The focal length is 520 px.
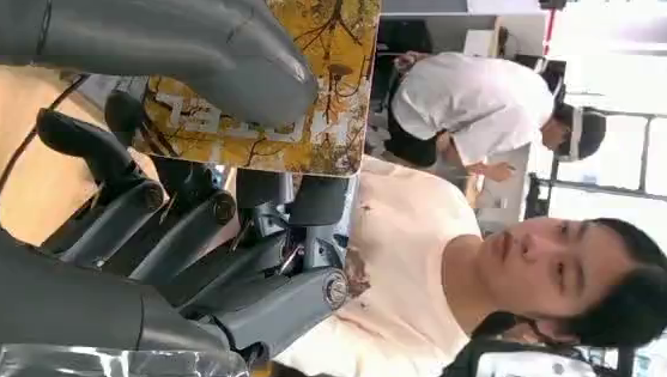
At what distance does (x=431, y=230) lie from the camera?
0.838m

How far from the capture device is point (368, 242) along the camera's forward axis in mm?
858

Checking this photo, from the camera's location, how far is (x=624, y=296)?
65.5 cm

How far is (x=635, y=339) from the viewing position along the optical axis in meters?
0.670

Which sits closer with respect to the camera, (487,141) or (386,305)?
(386,305)

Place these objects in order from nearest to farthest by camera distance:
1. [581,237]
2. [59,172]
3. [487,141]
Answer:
[59,172] < [581,237] < [487,141]

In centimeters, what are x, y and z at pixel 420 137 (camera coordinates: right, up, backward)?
(35.0, 21.1, -212.3)

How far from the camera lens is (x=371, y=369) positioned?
0.771 metres

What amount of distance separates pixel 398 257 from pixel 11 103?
0.606 m

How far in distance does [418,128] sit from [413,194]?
1.260 m

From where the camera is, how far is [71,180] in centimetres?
41.9

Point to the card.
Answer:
(290, 20)

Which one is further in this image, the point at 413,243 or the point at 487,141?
the point at 487,141

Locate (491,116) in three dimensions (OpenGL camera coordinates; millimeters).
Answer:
(579, 267, -1938)

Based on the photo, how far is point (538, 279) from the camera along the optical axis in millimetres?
706

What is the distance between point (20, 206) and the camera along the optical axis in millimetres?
377

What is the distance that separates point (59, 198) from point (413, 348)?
1.830 feet

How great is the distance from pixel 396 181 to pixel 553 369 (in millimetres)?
1192
